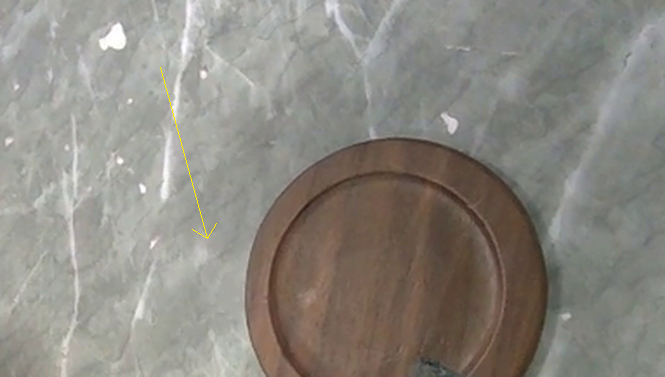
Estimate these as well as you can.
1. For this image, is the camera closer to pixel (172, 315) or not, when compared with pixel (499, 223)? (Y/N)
N
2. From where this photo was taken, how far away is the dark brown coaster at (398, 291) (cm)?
Somewhere near 22.1 centimeters.
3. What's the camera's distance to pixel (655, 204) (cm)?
Somewhere near 20.6 centimeters.
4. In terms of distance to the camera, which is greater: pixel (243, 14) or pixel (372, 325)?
It would be pixel (243, 14).
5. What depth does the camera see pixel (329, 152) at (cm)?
24.3 centimeters, roughly.
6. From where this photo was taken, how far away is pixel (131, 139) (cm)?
I'd say 27.5 centimeters.
